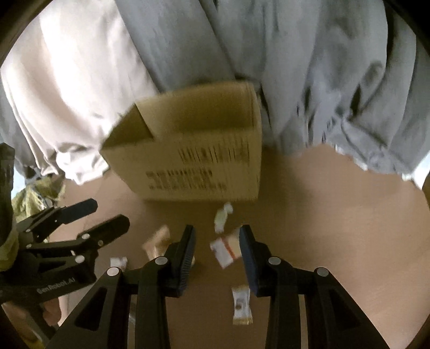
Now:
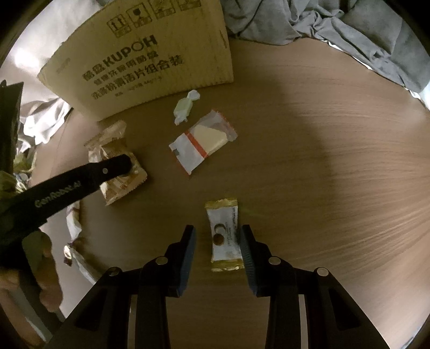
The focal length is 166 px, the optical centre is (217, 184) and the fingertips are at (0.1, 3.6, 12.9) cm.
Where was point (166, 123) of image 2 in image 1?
[208, 227]
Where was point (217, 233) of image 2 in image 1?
[238, 304]
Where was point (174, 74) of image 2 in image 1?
[218, 193]
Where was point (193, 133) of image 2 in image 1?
[227, 241]
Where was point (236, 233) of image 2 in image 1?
[248, 304]
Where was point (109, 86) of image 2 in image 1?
[165, 186]
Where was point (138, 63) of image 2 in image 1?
[193, 180]
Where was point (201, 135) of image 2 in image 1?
[233, 243]
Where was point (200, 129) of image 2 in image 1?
[232, 239]
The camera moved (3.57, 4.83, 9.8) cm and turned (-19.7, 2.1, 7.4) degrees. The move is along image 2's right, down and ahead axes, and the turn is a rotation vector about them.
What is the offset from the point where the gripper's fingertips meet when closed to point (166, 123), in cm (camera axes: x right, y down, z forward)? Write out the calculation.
Match in image 1: (208, 227)
Lens distortion: too large to triangulate
Depth by eye ≈ 17.3 cm
Right of the camera ≈ -5.7 cm
Down from the camera ≈ -6.9 cm
Offset = (right, down, depth) - fingertips = (-5.7, -6.9, 17.3) - (0.1, 3.6, 12.9) = (-5.8, -10.5, 4.4) cm
Would closing now pinch that exact spot? no
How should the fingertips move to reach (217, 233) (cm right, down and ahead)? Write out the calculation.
Match in image 1: (238, 304)
Lens distortion: too large to triangulate
Depth by eye ≈ 12.4 cm
Right of the camera ≈ 0.1 cm
Down from the camera ≈ 3.8 cm
Offset = (right, down, depth) - fingertips = (0.1, 3.8, 12.4) - (0.1, 3.6, 12.9) = (0.0, 0.2, -0.5) cm
Would closing now pinch that exact spot? yes
